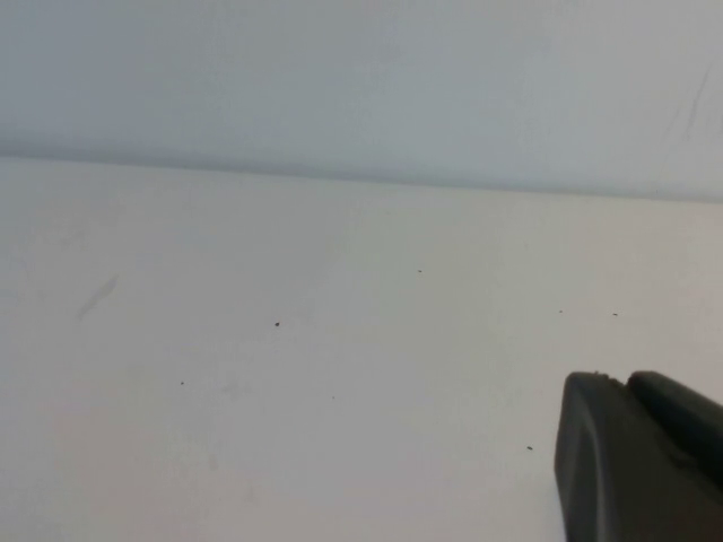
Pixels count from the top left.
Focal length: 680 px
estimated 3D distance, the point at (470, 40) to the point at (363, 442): 0.421 m.
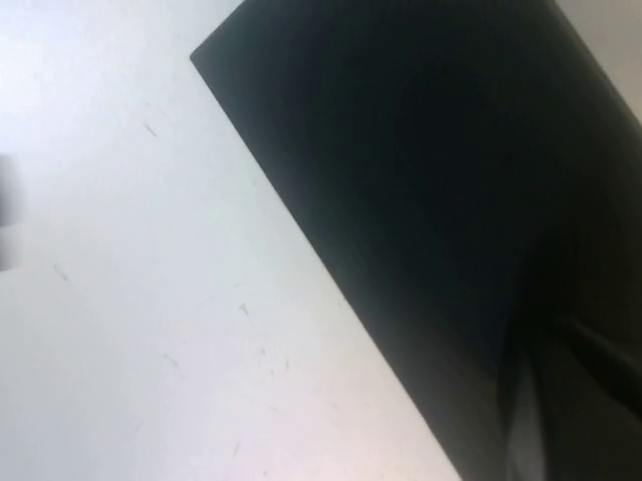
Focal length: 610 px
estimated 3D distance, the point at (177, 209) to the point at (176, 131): 0.027 m.
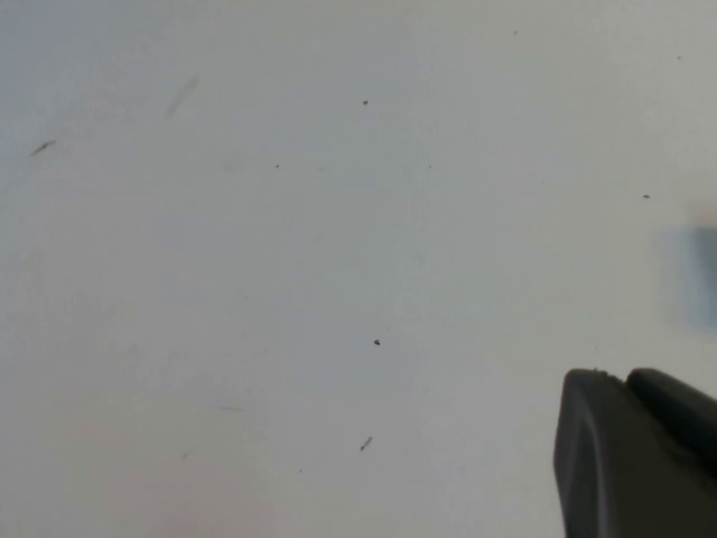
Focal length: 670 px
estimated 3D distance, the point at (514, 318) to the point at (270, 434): 0.112 m.
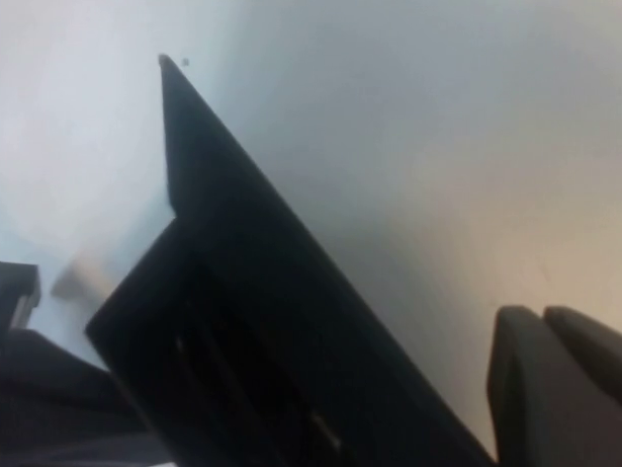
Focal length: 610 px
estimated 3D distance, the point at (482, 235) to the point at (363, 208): 0.047 m.
